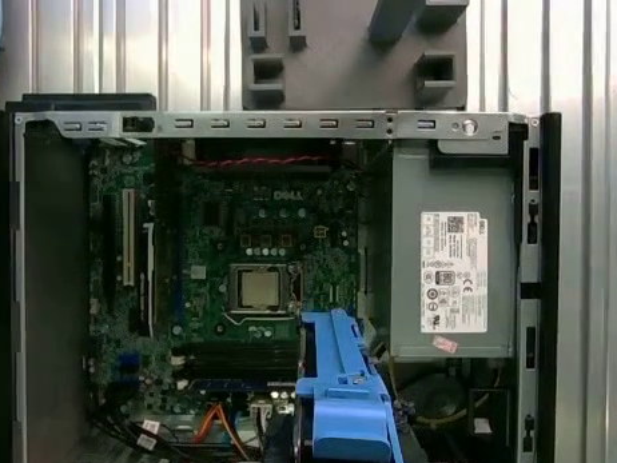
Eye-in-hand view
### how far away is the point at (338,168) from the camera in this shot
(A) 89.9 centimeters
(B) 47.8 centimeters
B

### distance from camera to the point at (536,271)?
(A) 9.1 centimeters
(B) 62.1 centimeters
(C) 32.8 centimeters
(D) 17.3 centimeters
C

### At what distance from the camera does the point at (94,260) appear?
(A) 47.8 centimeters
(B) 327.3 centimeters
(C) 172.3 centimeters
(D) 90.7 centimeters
A

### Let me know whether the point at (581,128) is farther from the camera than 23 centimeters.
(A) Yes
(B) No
A

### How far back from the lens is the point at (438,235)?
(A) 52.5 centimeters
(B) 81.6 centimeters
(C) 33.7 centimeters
C

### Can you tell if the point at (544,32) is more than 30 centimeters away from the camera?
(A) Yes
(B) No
A

